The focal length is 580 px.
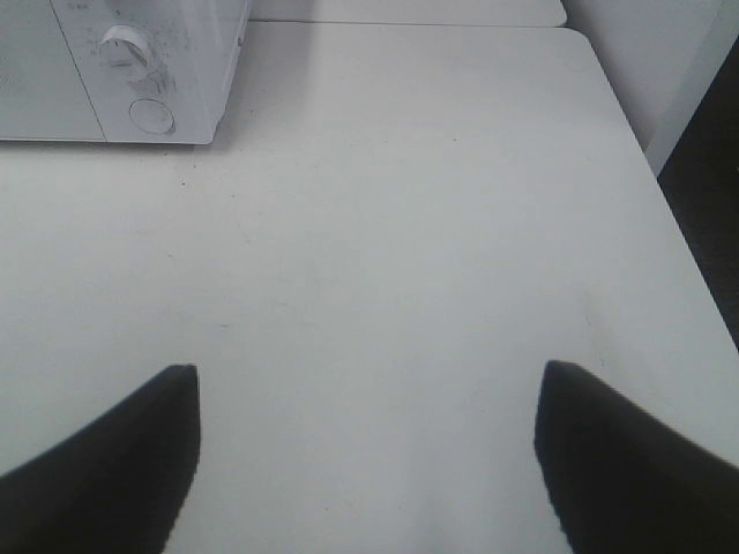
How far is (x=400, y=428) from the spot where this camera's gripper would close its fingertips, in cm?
24.4

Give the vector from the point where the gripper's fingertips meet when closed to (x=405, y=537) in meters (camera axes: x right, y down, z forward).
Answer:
(0.020, 0.121, 0.192)

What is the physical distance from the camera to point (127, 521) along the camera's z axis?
86 mm

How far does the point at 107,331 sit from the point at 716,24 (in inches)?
20.39

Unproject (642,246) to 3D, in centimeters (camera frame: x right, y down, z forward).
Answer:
(21.5, -0.6, 45.7)

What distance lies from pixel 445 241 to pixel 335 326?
11.7 centimetres

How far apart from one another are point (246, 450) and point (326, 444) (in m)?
0.047

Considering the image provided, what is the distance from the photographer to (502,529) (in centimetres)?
31.6

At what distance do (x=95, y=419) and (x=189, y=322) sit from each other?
0.083 m

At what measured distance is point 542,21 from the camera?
0.685 meters

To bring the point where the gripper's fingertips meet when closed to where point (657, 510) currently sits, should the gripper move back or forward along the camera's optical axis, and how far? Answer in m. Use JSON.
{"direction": "back", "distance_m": 0.042}

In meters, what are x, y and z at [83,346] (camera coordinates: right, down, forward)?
(-0.191, 0.062, 0.389)

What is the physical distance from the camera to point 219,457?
0.341 metres

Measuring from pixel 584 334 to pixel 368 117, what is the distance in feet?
0.949

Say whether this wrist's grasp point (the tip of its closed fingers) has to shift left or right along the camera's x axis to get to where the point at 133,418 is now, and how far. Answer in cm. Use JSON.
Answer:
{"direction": "left", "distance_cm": 3.7}

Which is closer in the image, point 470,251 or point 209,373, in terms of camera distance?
point 209,373

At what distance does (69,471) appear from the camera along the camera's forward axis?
77mm

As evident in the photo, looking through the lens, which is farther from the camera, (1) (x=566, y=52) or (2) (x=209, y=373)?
(1) (x=566, y=52)

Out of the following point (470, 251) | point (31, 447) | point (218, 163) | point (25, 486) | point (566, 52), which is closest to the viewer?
point (25, 486)

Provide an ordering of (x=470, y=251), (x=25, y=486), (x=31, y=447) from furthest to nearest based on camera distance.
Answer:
(x=470, y=251) → (x=31, y=447) → (x=25, y=486)

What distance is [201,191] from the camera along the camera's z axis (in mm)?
489

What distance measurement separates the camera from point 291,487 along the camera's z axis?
329mm

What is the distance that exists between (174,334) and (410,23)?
0.465 meters

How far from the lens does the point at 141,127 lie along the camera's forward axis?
1.619 feet

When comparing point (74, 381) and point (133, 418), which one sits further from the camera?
point (74, 381)

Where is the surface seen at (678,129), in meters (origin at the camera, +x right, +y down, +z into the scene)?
(0.292, -0.117, 0.548)

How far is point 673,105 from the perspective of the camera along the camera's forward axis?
0.529 meters
